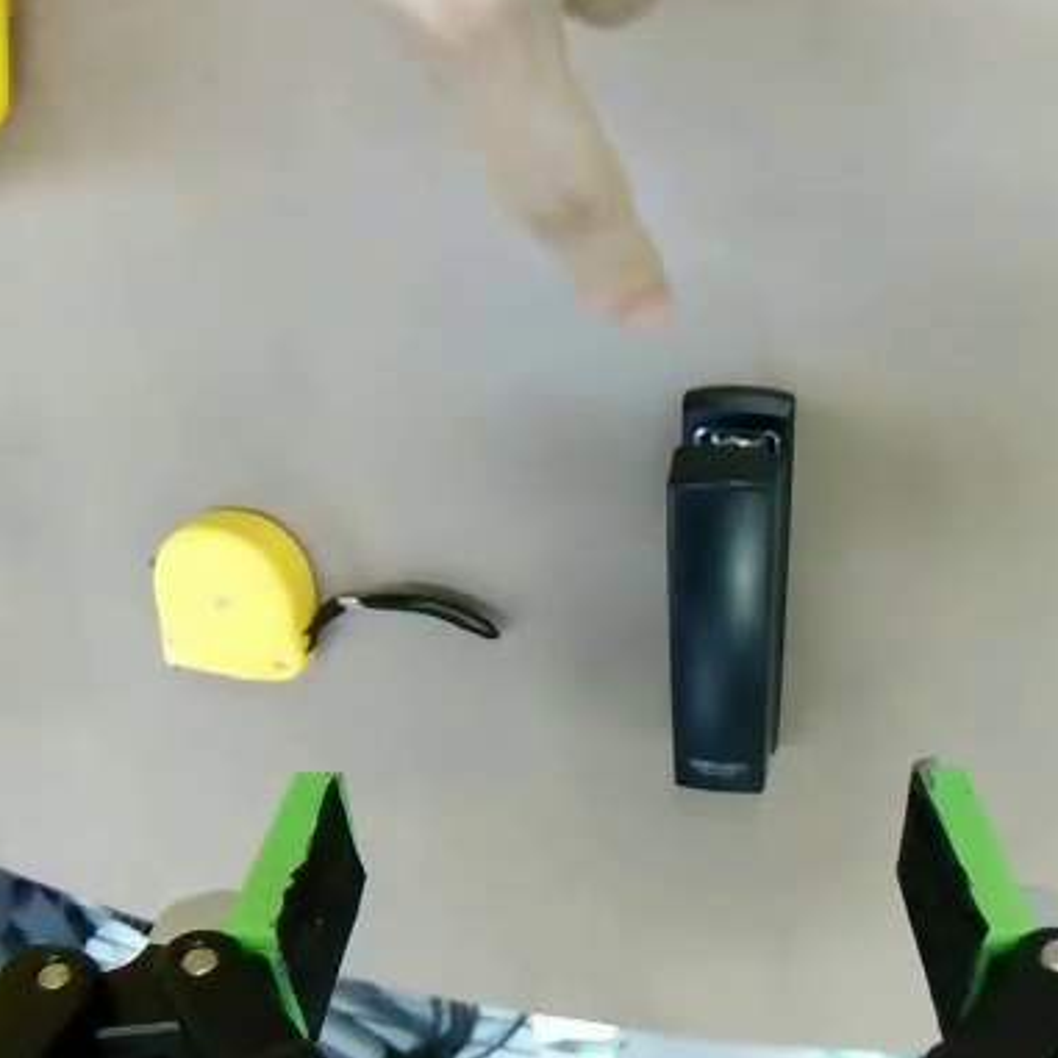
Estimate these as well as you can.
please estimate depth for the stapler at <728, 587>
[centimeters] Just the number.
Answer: 25.4
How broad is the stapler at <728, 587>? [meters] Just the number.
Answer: 0.030
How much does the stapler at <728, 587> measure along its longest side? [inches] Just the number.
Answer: 4.7
